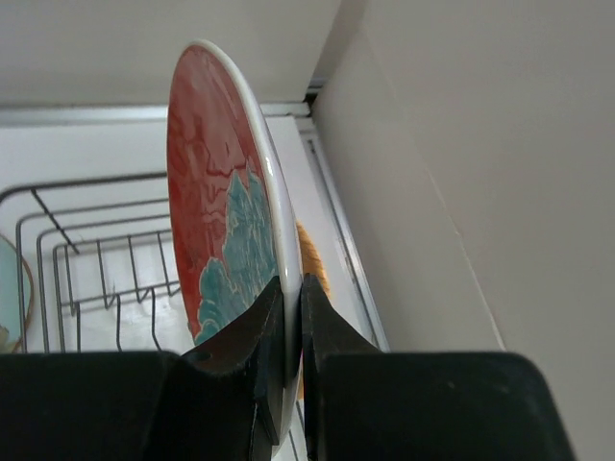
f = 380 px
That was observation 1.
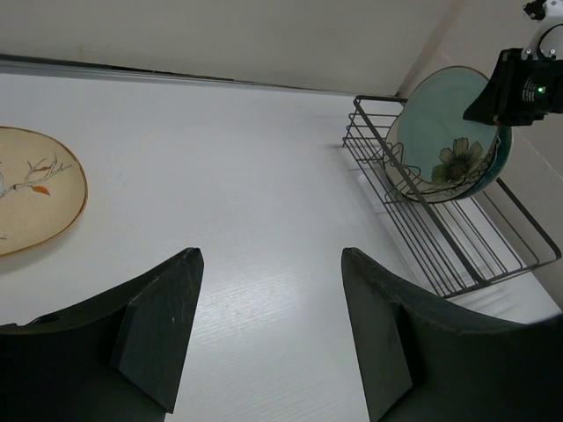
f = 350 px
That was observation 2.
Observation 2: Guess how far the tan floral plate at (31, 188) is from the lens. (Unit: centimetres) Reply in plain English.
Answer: Approximately 41.8 centimetres.
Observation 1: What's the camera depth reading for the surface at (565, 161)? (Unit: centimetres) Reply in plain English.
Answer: About 27.9 centimetres.
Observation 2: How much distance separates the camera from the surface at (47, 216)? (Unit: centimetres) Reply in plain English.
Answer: Maybe 40.5 centimetres.
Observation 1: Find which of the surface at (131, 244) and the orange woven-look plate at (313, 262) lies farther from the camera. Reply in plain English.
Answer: The surface at (131, 244) is more distant.
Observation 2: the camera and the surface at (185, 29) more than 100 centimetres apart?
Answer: Nope
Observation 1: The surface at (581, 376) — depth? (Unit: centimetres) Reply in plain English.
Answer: It's about 29.3 centimetres away.
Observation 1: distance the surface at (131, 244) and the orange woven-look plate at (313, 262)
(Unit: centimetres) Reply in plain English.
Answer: My estimate is 24.1 centimetres.
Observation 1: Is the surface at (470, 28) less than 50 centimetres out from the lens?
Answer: Yep
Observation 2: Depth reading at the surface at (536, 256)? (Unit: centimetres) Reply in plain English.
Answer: About 75.8 centimetres from the camera.
